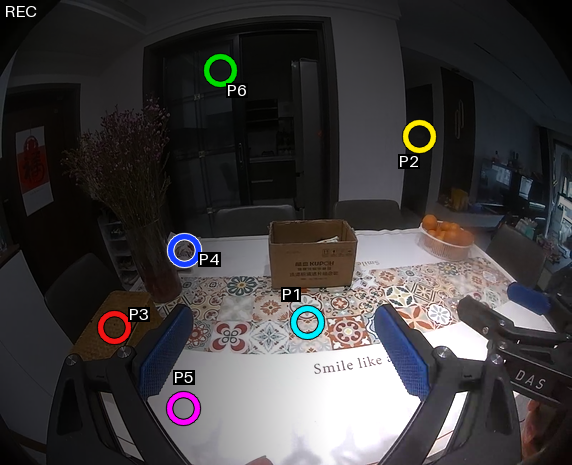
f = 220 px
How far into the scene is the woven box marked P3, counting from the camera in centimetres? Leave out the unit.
36.5
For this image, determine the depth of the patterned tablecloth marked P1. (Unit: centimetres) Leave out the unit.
51.6
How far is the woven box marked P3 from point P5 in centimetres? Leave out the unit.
23.9
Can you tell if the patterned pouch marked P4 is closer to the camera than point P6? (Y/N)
Y
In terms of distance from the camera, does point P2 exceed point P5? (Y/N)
Y
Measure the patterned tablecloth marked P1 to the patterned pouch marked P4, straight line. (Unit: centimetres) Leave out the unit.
52.3
